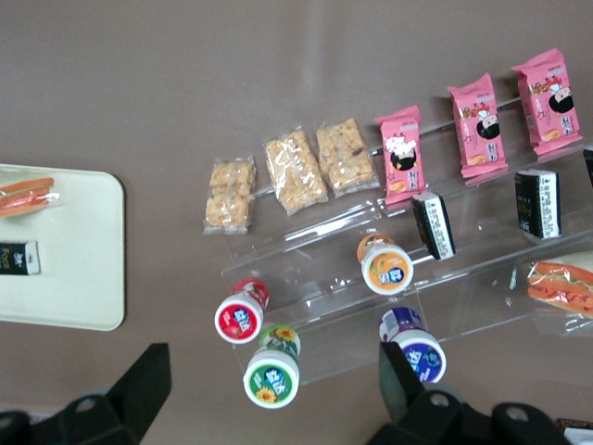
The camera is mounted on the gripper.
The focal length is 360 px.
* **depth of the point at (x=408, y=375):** 11.1 cm.
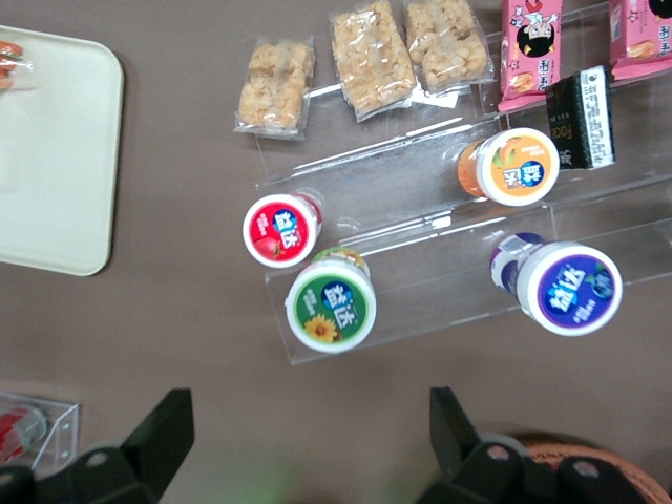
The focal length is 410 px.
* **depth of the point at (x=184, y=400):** 13.2 cm.
